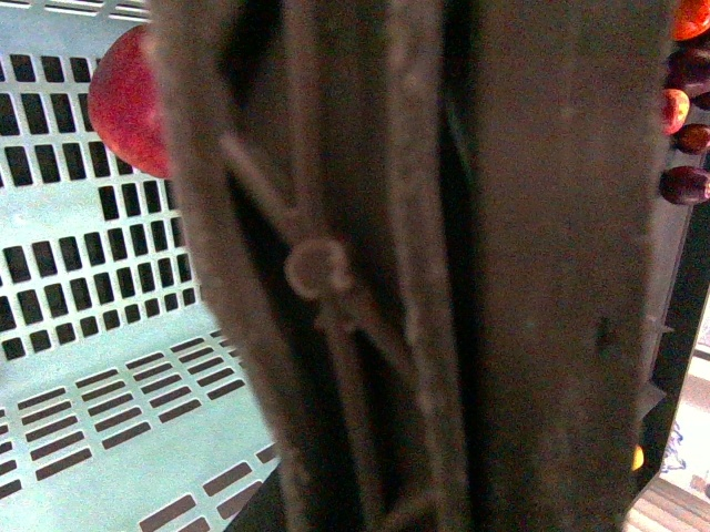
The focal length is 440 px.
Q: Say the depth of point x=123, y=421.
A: That's 22.9 cm.
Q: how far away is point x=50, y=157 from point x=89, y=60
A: About 5.7 cm, straight-line.
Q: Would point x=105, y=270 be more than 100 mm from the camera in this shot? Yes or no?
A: yes
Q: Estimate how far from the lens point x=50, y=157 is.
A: I'd say 23.8 cm.
